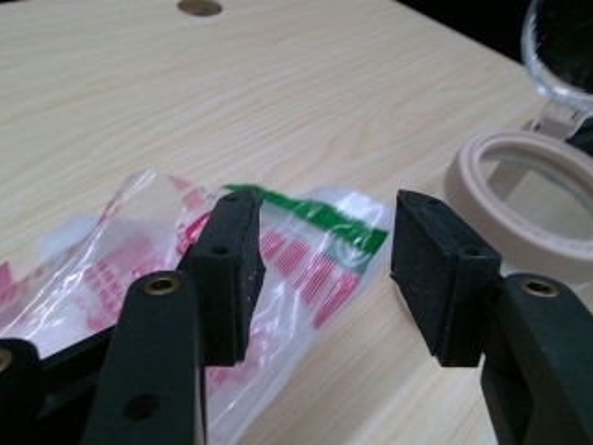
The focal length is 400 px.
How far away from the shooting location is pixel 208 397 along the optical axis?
0.453ft

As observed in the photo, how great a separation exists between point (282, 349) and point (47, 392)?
0.294 feet

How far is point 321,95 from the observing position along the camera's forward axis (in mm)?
363

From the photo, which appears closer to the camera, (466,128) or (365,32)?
(466,128)

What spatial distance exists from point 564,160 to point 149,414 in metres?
0.212

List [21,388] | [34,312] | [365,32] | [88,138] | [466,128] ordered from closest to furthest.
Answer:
[21,388]
[34,312]
[88,138]
[466,128]
[365,32]

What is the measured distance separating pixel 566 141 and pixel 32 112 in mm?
350

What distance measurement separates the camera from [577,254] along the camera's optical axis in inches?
6.01

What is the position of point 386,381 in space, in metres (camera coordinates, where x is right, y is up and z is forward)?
(0.045, -0.080, 0.202)

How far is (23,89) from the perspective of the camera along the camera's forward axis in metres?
0.306

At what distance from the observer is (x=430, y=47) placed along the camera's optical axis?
0.463m

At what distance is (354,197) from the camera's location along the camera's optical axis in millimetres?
174

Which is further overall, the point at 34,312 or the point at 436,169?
the point at 436,169

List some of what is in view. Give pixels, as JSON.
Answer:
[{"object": "clear red-and-green printed plastic bag", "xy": [93, 279]}]

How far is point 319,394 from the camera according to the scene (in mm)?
193

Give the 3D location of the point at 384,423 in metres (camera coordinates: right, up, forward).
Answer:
(0.042, -0.095, 0.188)

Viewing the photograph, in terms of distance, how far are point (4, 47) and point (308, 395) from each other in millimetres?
375

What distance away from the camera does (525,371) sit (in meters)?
0.062
